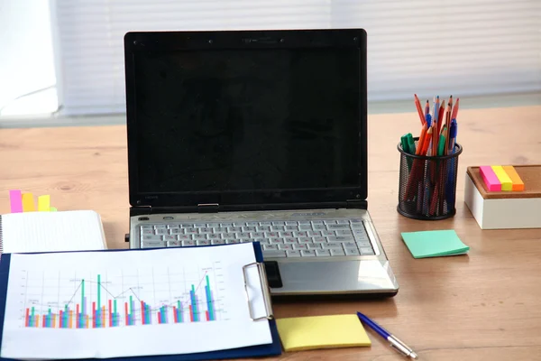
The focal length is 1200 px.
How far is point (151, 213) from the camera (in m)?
1.555
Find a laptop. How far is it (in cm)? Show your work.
Position in the image: (257, 153)
Opposite edges: (141, 32), (392, 294)
Size in pixels = √((392 - 141)² + (294 - 32)²) = 363 px
Real size ≈ 46.8 cm
Depth = focal length · real size / size in pixels = 1200 · 46.8 / 363 = 154.7 cm
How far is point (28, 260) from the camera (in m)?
1.410
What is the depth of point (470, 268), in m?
1.489
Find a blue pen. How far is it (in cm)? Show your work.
Position in the image: (451, 164)
Opposite edges: (449, 208), (453, 119)
Size in pixels = √((453 - 449)² + (208 - 119)²) = 89 px
Real size ≈ 11.8 cm
Depth = focal length · real size / size in pixels = 1200 · 11.8 / 89 = 159.1 cm
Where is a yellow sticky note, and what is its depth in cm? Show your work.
Position in the image: (322, 332)
Opposite edges: (278, 332), (365, 332)
Size in pixels = 365 - 278 = 87 px
Real size ≈ 9.8 cm
Depth = focal length · real size / size in pixels = 1200 · 9.8 / 87 = 135.2 cm
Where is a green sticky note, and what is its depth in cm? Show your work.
Position in the image: (434, 244)
Opposite edges: (404, 242), (469, 247)
Size in pixels = √((469 - 404)² + (247 - 242)²) = 65 px
Real size ≈ 8.3 cm
Depth = focal length · real size / size in pixels = 1200 · 8.3 / 65 = 153.2 cm
